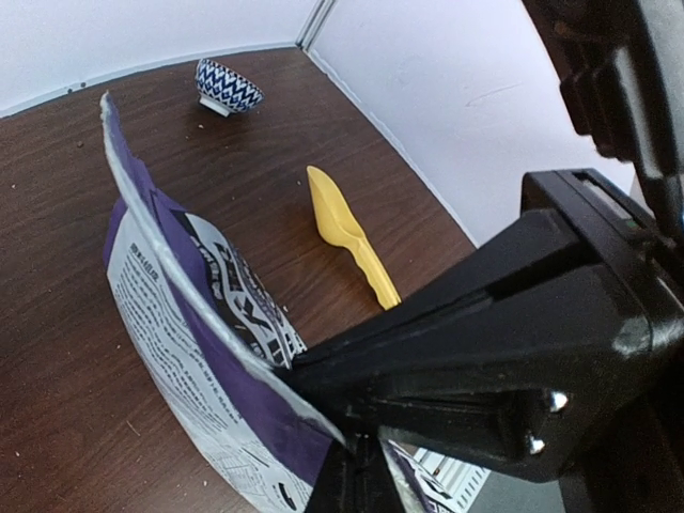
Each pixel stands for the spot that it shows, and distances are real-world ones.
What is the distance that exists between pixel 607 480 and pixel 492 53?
0.651 metres

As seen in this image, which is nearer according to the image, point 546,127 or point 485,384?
point 485,384

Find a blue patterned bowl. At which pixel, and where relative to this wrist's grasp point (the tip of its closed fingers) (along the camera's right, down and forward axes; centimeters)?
(228, 86), offset (-16.8, -29.9, 33.4)

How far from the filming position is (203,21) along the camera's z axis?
495mm

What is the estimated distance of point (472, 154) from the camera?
2.097 ft

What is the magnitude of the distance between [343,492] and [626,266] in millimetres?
77

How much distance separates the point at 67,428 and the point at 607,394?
1.297ft

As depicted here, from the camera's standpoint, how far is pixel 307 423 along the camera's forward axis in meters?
0.090

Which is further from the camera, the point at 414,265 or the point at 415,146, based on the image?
the point at 415,146

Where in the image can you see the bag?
(203, 353)

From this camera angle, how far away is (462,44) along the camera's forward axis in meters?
0.542

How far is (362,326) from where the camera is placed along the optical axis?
87mm

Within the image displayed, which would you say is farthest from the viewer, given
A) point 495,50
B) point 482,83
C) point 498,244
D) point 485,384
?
point 482,83

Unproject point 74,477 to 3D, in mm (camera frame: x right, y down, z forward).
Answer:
(-261, 198, 229)

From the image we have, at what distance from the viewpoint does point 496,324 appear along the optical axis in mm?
66

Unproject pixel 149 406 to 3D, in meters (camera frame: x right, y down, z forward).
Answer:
(-0.200, 0.138, 0.300)

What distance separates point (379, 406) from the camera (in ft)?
0.288

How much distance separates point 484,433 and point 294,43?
845 millimetres

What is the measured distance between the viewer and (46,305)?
28.1 cm
